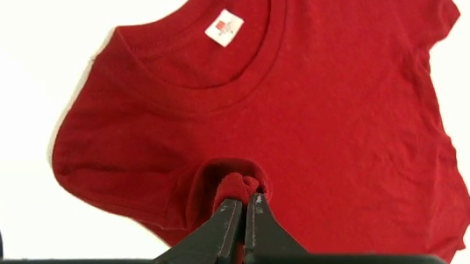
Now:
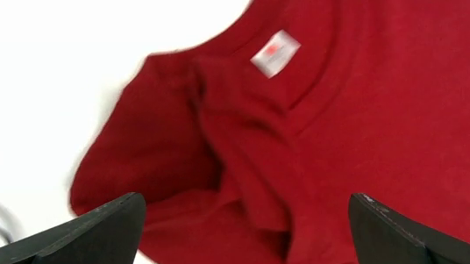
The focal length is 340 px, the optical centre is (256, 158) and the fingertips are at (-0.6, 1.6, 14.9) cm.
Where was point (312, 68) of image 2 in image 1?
[253, 42]
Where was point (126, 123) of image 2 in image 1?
[98, 90]
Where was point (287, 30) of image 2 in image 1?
[231, 9]
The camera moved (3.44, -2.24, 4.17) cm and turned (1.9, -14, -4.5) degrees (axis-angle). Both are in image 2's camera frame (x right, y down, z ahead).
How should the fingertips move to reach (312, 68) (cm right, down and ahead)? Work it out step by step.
Same point in image 1: (253, 42)
Lens distortion: small
Without the rotation = (253, 42) rotated by (-1.9, 14, 4.5) degrees = (346, 55)
Disparity in x = 346 - 312 = 34 px
Pixels from centre = 346 - 256 = 90 px
Depth = (focal length × move right - pixels from centre × move ahead) / disparity = (340 × 3.44 - 90 × 4.17) / 34 = (1169.6 - 375.3) / 34 = 794.3 / 34 = 23.4 cm
Right of the camera = (x - centre x) × depth / focal length = (312 - 256) × 23.4 / 340 = 3.9 cm
Down from the camera = (y - centre y) × depth / focal length = (68 - 158) × 23.4 / 340 = -6.2 cm
From the fingertips = (right, down, depth) - fingertips = (3.9, -6.2, 23.4) - (-0.6, 1.6, 14.9) = (4.5, -7.8, 8.5) cm
Between the fingers? no
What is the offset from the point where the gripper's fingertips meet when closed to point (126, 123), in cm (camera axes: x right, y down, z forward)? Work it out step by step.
Same point in image 1: (98, 90)
Lens distortion: small
Without the rotation = (98, 90) rotated by (-1.9, 14, 4.5) degrees = (196, 98)
Disparity in x = 196 - 126 = 70 px
Pixels from centre = 196 - 256 = -60 px
Depth = (focal length × move right - pixels from centre × move ahead) / disparity = (340 × 3.44 - (-60) × 4.17) / 70 = (1169.6 - (-250.2)) / 70 = 1419.8 / 70 = 20.3 cm
Right of the camera = (x - centre x) × depth / focal length = (126 - 256) × 20.3 / 340 = -7.8 cm
Down from the camera = (y - centre y) × depth / focal length = (123 - 158) × 20.3 / 340 = -2.1 cm
From the fingertips = (right, down, depth) - fingertips = (-7.8, -2.1, 20.3) - (-0.6, 1.6, 14.9) = (-7.2, -3.7, 5.4) cm
Between the fingers? no
